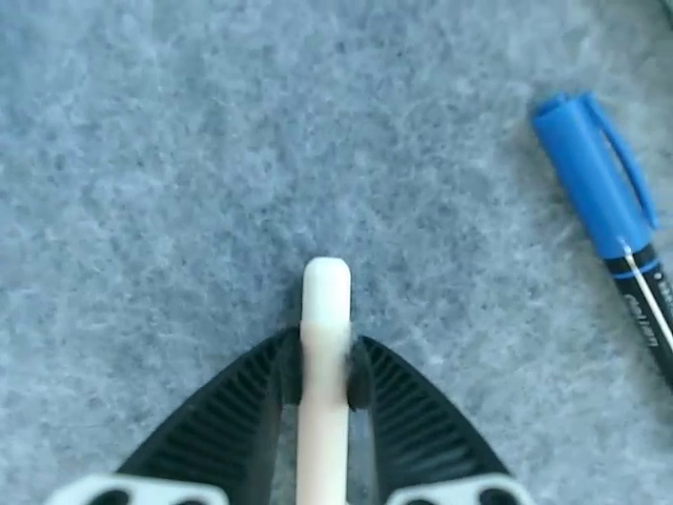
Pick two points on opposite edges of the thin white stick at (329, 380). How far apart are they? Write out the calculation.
Real size ≈ 1.0 cm
Opposite edges: (303, 380), (346, 381)
Size in the image = √((346 - 303)² + (381 - 380)²) = 43 px
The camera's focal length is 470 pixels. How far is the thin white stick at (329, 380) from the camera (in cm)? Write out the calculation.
Depth = focal length × real size / size in the image = 470 × 1.0 / 43 = 10.9 cm
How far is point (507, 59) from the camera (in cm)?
11.4
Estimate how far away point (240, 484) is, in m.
0.079
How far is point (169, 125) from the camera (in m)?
0.112
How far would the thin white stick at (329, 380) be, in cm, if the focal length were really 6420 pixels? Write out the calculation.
Depth = focal length × real size / size in the image = 6420 × 1.0 / 43 = 149.3 cm
